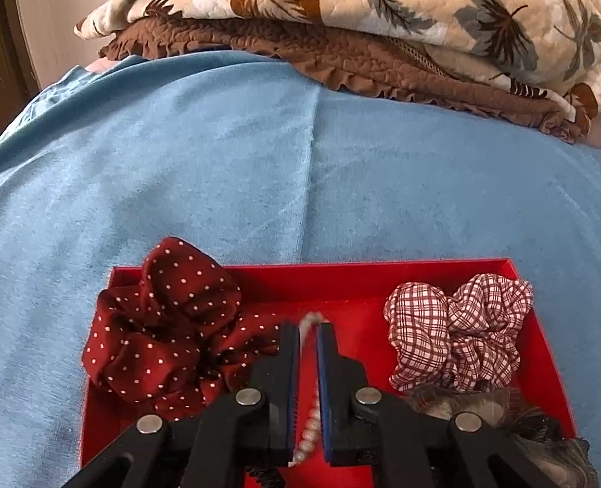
Input: Tell me the distance from the viewpoint to pixel [314, 77]. Use inches.
Output: Somewhere near 14.6 inches.
Input: Tell me the distance from the viewpoint to pixel [88, 181]. Use inches.
Output: Somewhere near 9.7 inches.
Input: Tell me the distance from the viewpoint to pixel [317, 36]. Use inches.
Output: Somewhere near 14.4 inches.
Input: Tell me the distance from the viewpoint to pixel [149, 263]. Use inches.
Output: Somewhere near 4.9 inches.
Input: Tell me the distance from the viewpoint to pixel [439, 253]. Use inches.
Output: Somewhere near 8.6 inches.
Input: Tell me the distance from the viewpoint to pixel [354, 298]. Use inches.
Output: Somewhere near 7.1 inches.
Input: Based on this photo, what's the distance between pixel [317, 36] and pixel [149, 263]? Use inches.
Output: roughly 15.1 inches
Input: How far off is pixel [297, 192] from whoever took this picture? Use inches.
Output: Roughly 9.7 inches from the viewpoint.
